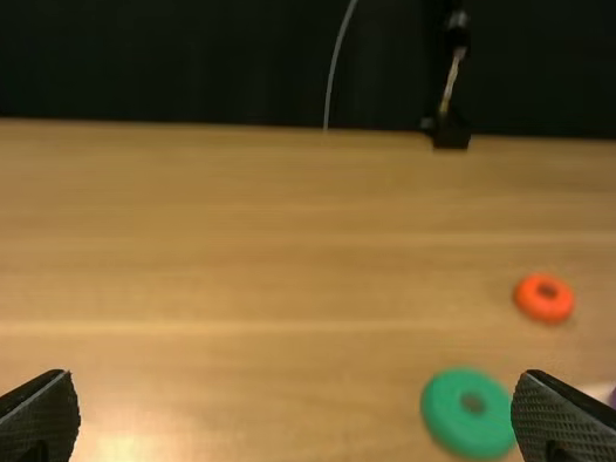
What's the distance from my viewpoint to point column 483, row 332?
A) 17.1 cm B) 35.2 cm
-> B)
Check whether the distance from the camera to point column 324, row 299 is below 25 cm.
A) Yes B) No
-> B)
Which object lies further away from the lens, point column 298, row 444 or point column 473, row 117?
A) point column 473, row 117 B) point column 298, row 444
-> A)
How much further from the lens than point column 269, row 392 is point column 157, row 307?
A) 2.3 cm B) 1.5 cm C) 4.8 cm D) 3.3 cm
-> C)
